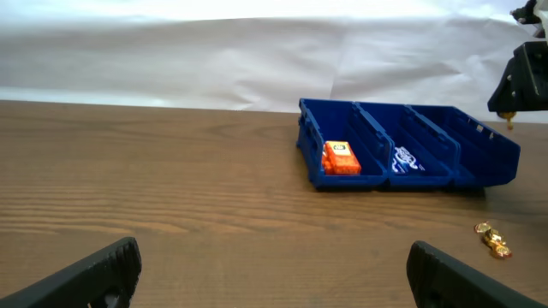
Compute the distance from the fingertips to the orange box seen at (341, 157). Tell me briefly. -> 0.31 meters from the fingertips.
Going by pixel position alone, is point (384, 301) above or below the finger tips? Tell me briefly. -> Point (384, 301) appears below the finger tips in the image.
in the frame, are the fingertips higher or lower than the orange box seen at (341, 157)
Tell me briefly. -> In the frame, the fingertips appear lower than the orange box seen at (341, 157).
